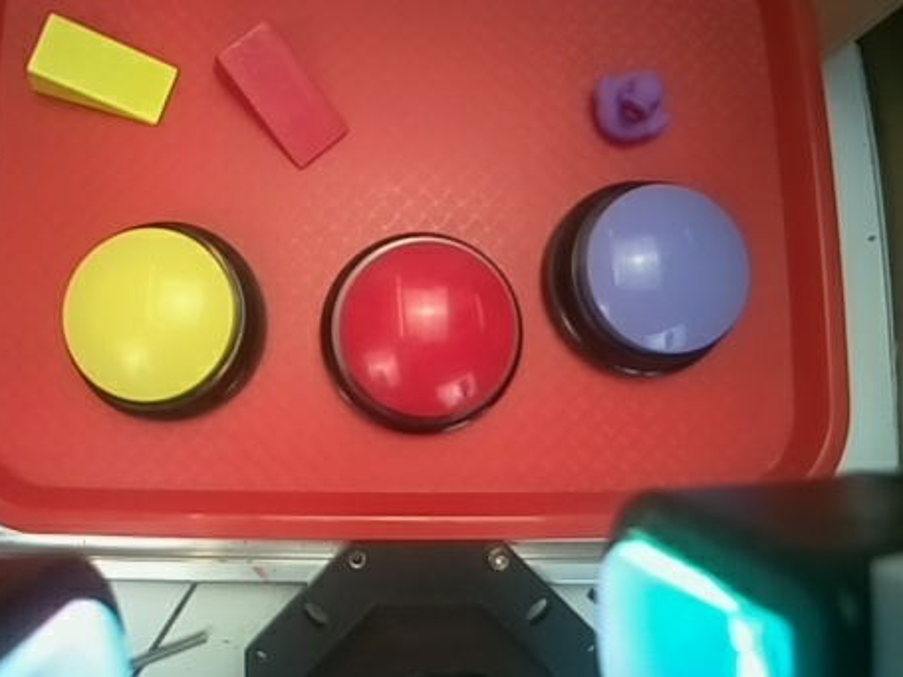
From the camera's view, does putting your hand on the left side of the red button @ 421,328 and pushing move the red button @ 421,328 toward the yellow button @ 151,314?
no
Is the yellow wedge's center x pixel coordinate less than the blue-purple button @ 655,267's?
yes
One statement says the yellow wedge is right of the image centre; another says it is left. Which should be accepted, the first or the second?
the second
In photo terms, if a rope tied to the blue-purple button @ 655,267 is pulled rightwards, does the blue-purple button @ 655,267 move away from the centre or toward the centre?
away from the centre
Measuring x from the photo's centre, increasing to the left, is the yellow button @ 151,314's horizontal error negative or positive?
positive
